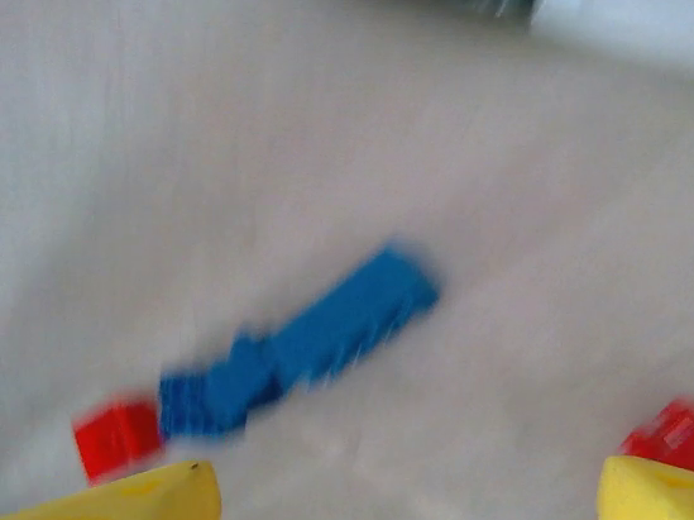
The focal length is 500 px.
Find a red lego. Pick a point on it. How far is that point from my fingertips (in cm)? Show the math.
Where the fingertips would meet: at (406, 485), depth: about 9.3 cm
Red lego: at (116, 435), depth: about 22.8 cm
Forward = object depth - fingertip depth = 22.8 - 9.3 = 13.5 cm
Right of the fingertips: about -13.2 cm
Down from the fingertips: about 2.9 cm
Straight-line distance = sqrt(forward^2 + right^2 + down^2) = sqrt(13.5^2 + (-13.2)^2 + 2.9^2) = 19.1 cm
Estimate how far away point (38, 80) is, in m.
0.289
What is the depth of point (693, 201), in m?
0.169
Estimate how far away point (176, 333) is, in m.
0.246
